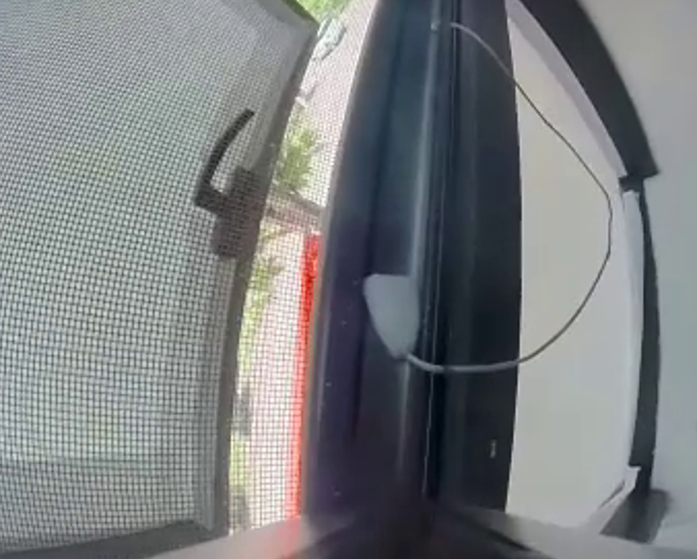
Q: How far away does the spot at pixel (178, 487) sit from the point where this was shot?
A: roughly 30.0 centimetres
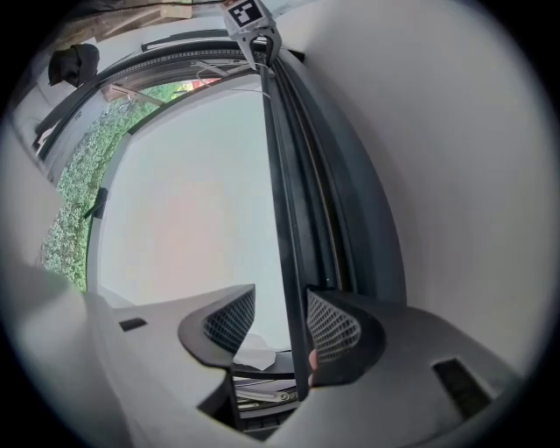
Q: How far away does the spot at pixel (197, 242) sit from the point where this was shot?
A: roughly 22.0 centimetres
